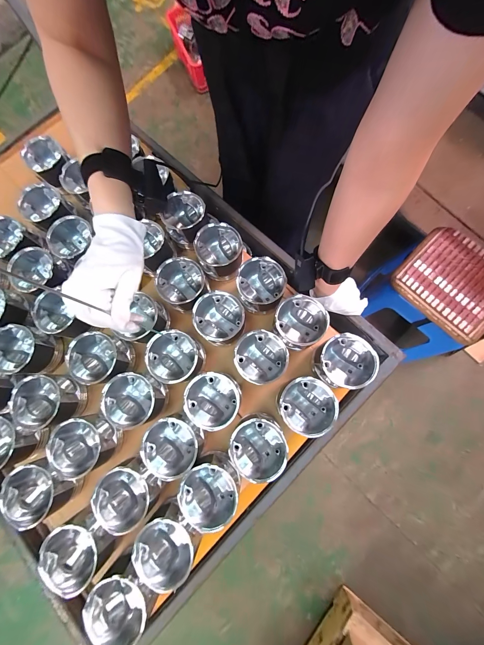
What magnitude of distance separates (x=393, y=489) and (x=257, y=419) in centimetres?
99.2

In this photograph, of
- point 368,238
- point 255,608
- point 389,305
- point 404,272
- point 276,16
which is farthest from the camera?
point 255,608

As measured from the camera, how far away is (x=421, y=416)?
1104 millimetres

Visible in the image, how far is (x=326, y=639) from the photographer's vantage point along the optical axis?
851 millimetres

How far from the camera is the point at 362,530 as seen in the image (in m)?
1.01

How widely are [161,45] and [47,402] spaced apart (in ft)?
6.62

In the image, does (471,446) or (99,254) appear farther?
(471,446)

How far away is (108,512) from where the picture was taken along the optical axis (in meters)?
0.40

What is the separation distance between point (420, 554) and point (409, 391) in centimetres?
60.4

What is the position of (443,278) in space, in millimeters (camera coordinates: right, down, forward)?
(590, -129, 731)

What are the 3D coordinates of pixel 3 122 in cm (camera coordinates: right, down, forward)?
(-139.5, -116.8, 145.4)

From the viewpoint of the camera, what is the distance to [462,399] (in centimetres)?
112.7

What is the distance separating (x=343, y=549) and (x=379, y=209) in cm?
127.8

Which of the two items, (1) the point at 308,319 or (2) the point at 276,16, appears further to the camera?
(1) the point at 308,319

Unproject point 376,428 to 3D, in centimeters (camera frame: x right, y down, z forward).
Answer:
(56.9, 44.8, 105.2)

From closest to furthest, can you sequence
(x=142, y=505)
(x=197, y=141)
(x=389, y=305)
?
(x=142, y=505) → (x=389, y=305) → (x=197, y=141)

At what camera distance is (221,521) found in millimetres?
397

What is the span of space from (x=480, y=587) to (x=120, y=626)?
127.1cm

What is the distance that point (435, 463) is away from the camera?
41.29 inches

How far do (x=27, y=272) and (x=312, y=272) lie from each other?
569 millimetres

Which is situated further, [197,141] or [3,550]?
[197,141]

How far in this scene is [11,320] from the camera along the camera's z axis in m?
0.49

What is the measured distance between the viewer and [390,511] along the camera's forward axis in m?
1.00
